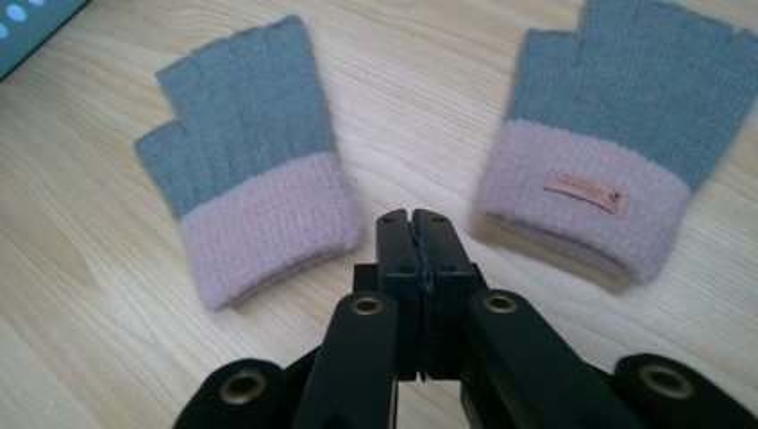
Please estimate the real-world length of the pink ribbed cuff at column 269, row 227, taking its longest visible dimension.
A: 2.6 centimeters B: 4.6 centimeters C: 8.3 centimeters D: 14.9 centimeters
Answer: C
